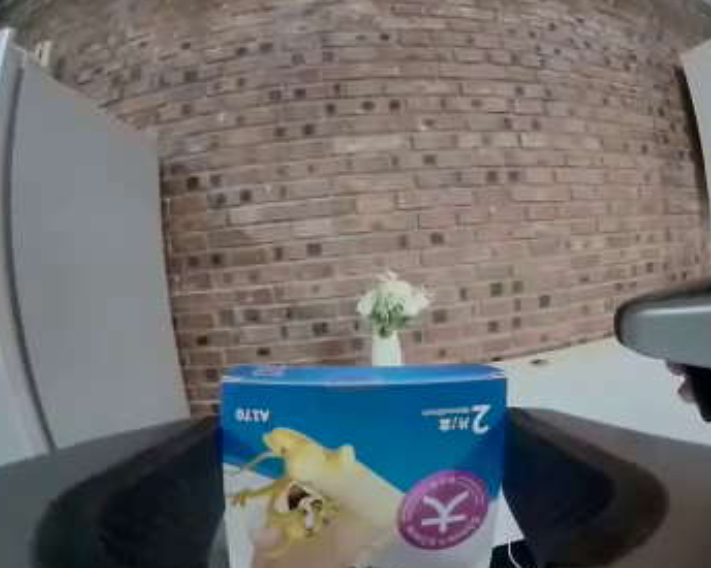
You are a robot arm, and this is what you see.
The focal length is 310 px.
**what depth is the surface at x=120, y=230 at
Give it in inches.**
About 24.6 inches from the camera.

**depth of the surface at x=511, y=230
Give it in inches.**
Approximately 36.5 inches.

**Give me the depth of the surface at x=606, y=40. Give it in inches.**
The depth is 33.9 inches.

